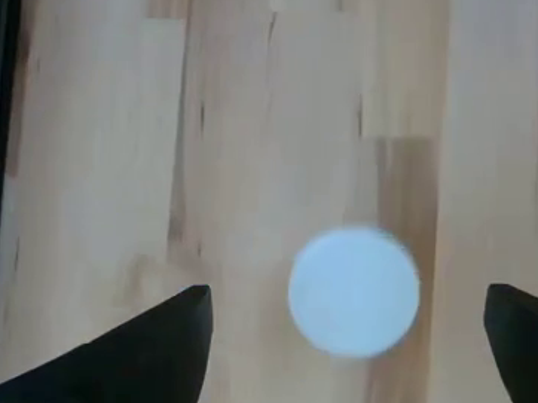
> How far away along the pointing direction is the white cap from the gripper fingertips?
Close to 5.1 centimeters.
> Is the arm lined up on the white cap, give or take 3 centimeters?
Yes
